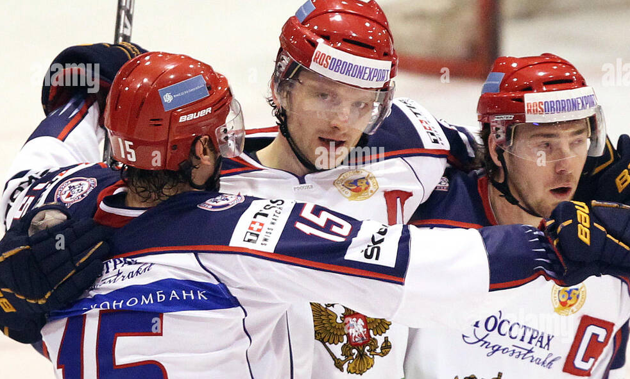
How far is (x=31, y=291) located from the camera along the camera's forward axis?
14.4 ft

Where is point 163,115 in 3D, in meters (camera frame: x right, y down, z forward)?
(-0.36, -0.18, 4.41)

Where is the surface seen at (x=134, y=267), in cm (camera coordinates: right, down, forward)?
(-43, 19, 440)

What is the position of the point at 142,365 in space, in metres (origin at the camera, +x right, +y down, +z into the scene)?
(-0.42, 0.43, 4.48)

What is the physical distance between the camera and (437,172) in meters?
5.45

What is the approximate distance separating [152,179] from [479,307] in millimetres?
874

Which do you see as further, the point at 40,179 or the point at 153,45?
the point at 153,45

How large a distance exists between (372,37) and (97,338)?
1163 mm

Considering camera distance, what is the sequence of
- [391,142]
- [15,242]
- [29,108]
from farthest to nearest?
1. [29,108]
2. [391,142]
3. [15,242]

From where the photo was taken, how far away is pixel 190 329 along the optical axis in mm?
4464

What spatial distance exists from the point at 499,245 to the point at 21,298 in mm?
1158

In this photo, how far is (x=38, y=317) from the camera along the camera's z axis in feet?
15.3

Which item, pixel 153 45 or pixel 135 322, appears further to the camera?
pixel 153 45

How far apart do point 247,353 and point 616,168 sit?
47.0 inches

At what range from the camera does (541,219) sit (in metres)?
5.30

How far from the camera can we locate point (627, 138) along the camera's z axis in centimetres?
529

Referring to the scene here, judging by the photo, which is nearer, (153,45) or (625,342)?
(625,342)

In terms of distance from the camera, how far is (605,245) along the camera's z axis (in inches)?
162

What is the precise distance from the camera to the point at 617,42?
43.0 ft

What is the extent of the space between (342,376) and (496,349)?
18.5 inches

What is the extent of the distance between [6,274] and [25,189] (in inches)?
29.6

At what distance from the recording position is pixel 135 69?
4576mm

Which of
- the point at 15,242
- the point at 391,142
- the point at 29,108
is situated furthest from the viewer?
the point at 29,108
